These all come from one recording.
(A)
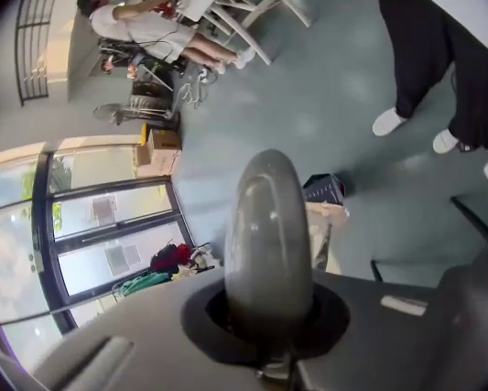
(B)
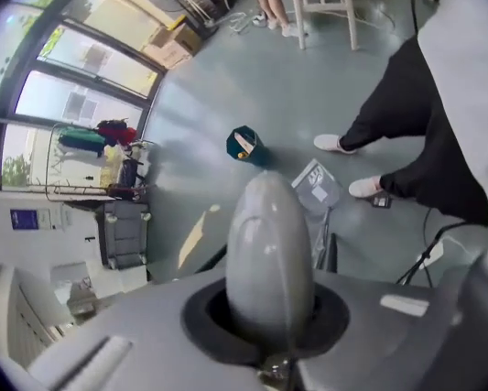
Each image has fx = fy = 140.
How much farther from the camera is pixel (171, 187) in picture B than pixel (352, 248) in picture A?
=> 79 centimeters
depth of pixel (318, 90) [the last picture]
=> 78 centimeters
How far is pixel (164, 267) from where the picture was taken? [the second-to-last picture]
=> 147 centimeters
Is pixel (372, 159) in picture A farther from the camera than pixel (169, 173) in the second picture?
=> No
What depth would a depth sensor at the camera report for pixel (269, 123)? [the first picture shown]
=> 95 centimeters
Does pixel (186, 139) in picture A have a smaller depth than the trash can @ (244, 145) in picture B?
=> No
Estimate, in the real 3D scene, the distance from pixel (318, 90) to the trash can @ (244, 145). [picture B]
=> 72 centimeters
